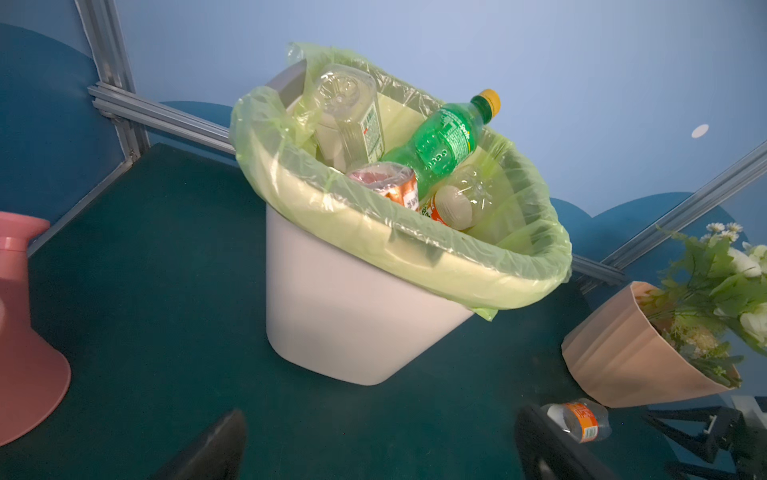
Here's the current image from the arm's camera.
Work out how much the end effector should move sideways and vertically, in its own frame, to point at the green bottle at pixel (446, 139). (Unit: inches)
right: 2.9 in / up: 2.7 in
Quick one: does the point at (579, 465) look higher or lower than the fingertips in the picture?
lower
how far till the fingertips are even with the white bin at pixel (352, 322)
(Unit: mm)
143 mm
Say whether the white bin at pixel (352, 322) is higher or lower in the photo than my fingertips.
higher
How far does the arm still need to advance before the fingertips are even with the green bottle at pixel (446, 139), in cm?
23.7 cm
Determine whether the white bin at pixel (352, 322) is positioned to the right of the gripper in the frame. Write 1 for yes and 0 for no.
0
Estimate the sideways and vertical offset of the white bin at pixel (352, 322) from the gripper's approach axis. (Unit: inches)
left: 0.9 in / down: 3.0 in
